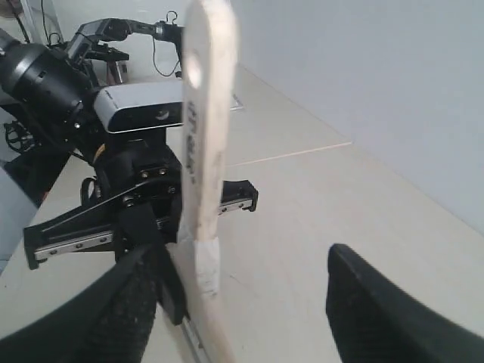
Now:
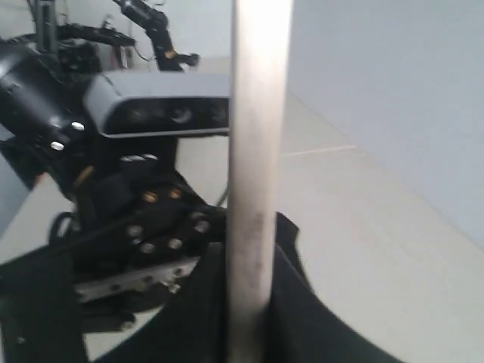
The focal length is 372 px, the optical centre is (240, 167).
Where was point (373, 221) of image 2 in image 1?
[371, 212]
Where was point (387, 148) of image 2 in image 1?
[381, 142]
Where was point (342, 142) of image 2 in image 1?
[338, 140]
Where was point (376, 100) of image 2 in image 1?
[368, 96]
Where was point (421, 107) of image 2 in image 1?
[410, 99]
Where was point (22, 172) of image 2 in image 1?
[29, 191]
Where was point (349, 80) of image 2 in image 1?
[340, 79]
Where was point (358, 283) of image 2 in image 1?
hidden
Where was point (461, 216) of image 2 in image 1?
[456, 202]
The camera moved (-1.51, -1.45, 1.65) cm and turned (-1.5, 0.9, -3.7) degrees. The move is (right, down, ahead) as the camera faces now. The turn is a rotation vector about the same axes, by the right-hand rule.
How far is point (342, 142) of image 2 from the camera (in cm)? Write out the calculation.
In image 1: (338, 140)
Lens distortion: small
With the camera's turn undone = (338, 140) rotated by (1.5, -0.9, 3.7) degrees = (334, 137)
Parallax in x = 334 − 342 = -8 px, too small to triangulate
Estimated depth ≈ 87.8 cm
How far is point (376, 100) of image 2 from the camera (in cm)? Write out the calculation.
In image 1: (368, 96)
Lens distortion: small
With the camera's turn undone = (368, 96) rotated by (1.5, -0.9, 3.7) degrees = (367, 95)
Parallax in x = 367 − 376 = -9 px, too small to triangulate
Estimated depth ≈ 76.1 cm
